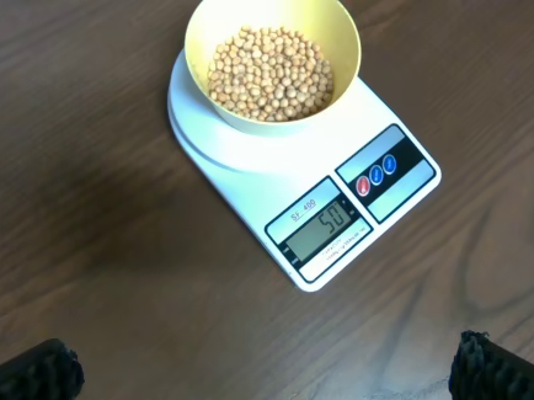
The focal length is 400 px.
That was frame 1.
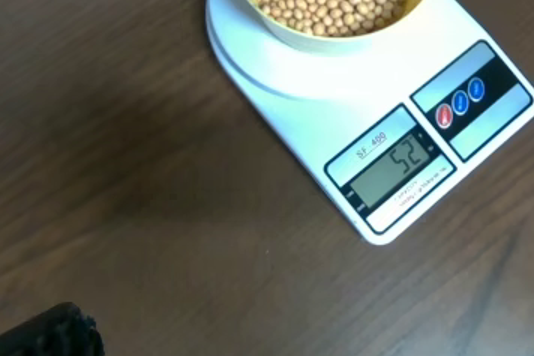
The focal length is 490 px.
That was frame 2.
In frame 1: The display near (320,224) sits 0.216 m from the gripper's fingertips.
